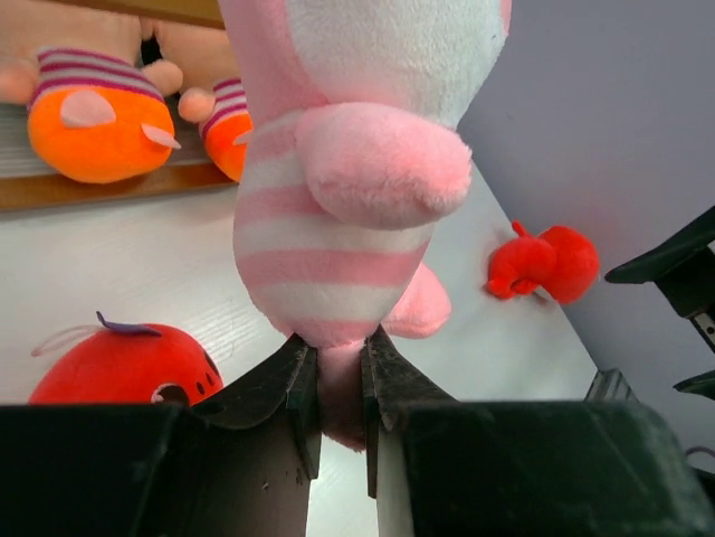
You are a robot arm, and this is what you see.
farther from lens, the spot at (x=11, y=128) or the spot at (x=190, y=379): The spot at (x=11, y=128).
the spot at (x=98, y=345) distance from lens: 9in.
which farther the spot at (x=221, y=137) or the spot at (x=482, y=41): The spot at (x=221, y=137).
real distance the spot at (x=190, y=379) to the spot at (x=221, y=137): 8in.
Euclidean the spot at (x=369, y=248)–the spot at (x=11, y=128): 13in.
the spot at (x=369, y=248) z-depth: 4in.
